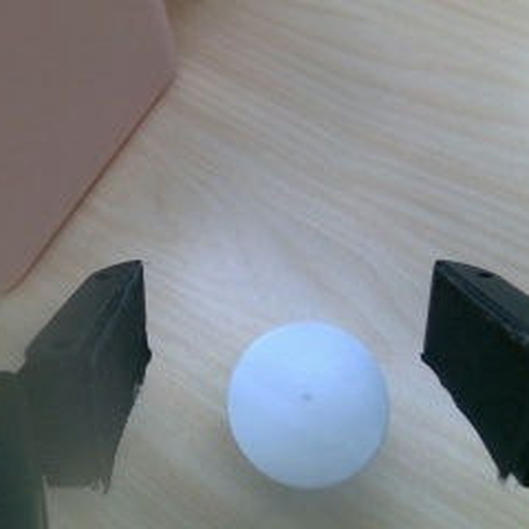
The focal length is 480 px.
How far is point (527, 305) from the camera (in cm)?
7.9
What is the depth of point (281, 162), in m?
0.209
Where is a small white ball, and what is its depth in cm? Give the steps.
Pixel: (309, 404)
Opposite edges: (308, 322), (308, 488)
Apparent size = 488 - 322 = 166 px
True size ≈ 4.1 cm
Distance from the camera = focal length × true size / apparent size = 480 × 4.1 / 166 = 11.9 cm
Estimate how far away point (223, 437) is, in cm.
17.1
